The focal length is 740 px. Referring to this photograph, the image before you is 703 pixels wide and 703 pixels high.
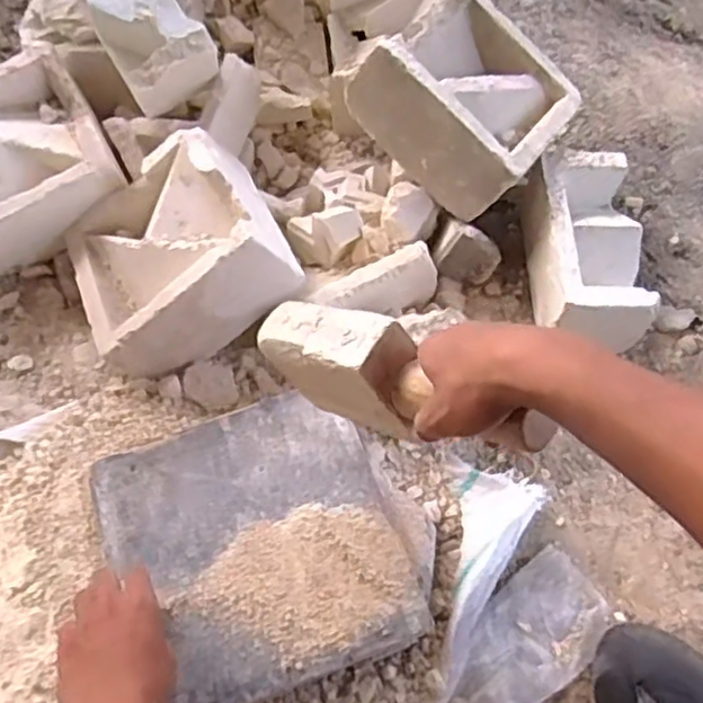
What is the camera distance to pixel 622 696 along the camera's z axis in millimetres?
623

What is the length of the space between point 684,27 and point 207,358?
3.260 ft

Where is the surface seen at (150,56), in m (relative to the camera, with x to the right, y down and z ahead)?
(-0.218, -0.320, 0.808)

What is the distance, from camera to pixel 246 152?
0.92 m

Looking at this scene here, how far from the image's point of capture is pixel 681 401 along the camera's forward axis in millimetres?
337

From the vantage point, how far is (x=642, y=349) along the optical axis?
2.695 feet

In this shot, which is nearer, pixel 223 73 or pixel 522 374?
pixel 522 374

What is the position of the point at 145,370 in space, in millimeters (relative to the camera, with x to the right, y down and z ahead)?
(-211, 19, 765)

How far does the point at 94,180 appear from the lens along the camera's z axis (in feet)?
2.62

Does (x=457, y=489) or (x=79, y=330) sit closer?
(x=457, y=489)

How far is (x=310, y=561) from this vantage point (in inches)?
25.03

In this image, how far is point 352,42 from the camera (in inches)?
40.20

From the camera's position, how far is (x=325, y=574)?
2.070 ft

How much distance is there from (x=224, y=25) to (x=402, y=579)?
783 mm

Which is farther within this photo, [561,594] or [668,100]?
[668,100]

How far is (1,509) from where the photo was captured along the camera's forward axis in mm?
691

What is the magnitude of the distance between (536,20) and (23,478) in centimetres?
88.4

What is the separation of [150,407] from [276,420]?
13.9 cm

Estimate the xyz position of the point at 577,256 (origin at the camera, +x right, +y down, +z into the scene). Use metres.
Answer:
(0.232, -0.098, 0.766)

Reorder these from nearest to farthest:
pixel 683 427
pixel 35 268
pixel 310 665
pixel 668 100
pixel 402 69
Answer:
pixel 683 427 < pixel 310 665 < pixel 402 69 < pixel 35 268 < pixel 668 100

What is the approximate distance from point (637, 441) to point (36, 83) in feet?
2.64

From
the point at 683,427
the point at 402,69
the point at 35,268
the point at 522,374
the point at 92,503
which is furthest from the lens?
the point at 35,268

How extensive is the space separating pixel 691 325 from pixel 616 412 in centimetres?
52.1
